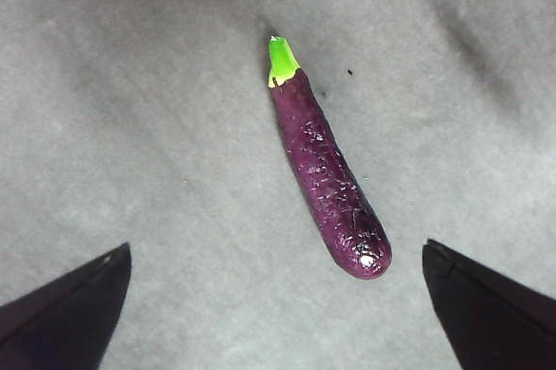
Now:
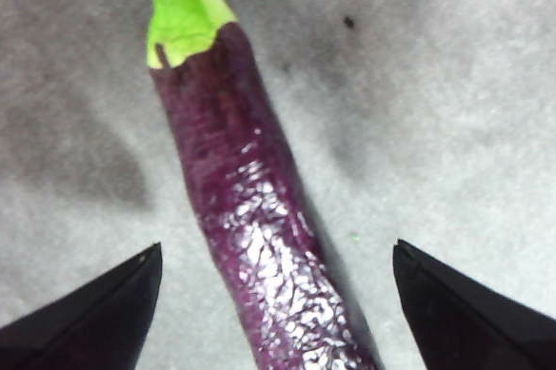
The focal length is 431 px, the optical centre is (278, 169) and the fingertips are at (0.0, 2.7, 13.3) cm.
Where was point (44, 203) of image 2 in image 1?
[217, 158]
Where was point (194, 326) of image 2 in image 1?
[285, 229]
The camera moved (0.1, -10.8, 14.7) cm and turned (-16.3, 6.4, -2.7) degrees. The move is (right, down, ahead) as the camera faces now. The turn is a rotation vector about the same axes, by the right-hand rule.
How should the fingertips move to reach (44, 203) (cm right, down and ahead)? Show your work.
Same point in image 1: (217, 158)
Lens distortion: small
Without the rotation = (217, 158) rotated by (16.3, -6.4, 2.7) degrees = (166, 25)
Parallax in y = 25 - 203 = -178 px
Pixels from centre = 25 - 169 = -144 px
Depth = (focal length · move down - pixels from centre · move ahead) / parallax = (431 · (-10.8) - (-144) · 14.7) / (-178) = (-4654.8 - (-2116.8)) / (-178) = -2538 / (-178) = 14.3 cm
Right of the camera = (x - centre x) · depth / focal length = (44 - 278) · 14.3 / 431 = -7.8 cm
Down from the camera = (y - centre y) · depth / focal length = (203 - 169) · 14.3 / 431 = 1.1 cm
Offset = (right, down, depth) - fingertips = (-7.8, 1.1, 14.3) - (0.0, 2.7, 13.3) = (-7.8, -1.6, 1.0) cm
Between the fingers? no
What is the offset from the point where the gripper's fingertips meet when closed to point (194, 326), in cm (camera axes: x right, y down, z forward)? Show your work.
Same point in image 1: (285, 229)
Lens distortion: small
Without the rotation = (285, 229) rotated by (16.3, -6.4, 2.7) degrees = (236, 105)
Parallax in y = 105 - 326 = -221 px
Pixels from centre = 105 - 169 = -64 px
Depth = (focal length · move down - pixels from centre · move ahead) / parallax = (431 · (-10.8) - (-64) · 14.7) / (-221) = (-4654.8 - (-940.8)) / (-221) = -3714 / (-221) = 16.8 cm
Right of the camera = (x - centre x) · depth / focal length = (194 - 278) · 16.8 / 431 = -3.3 cm
Down from the camera = (y - centre y) · depth / focal length = (326 - 169) · 16.8 / 431 = 6.1 cm
Offset = (right, down, depth) - fingertips = (-3.3, 6.1, 16.8) - (0.0, 2.7, 13.3) = (-3.3, 3.4, 3.5) cm
Between the fingers? no
